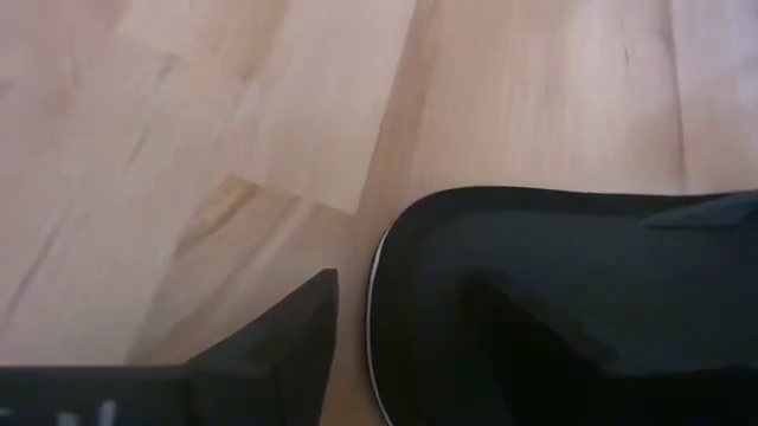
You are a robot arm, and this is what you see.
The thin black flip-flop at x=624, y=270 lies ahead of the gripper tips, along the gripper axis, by 2.0 cm.
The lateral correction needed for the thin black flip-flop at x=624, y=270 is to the right.
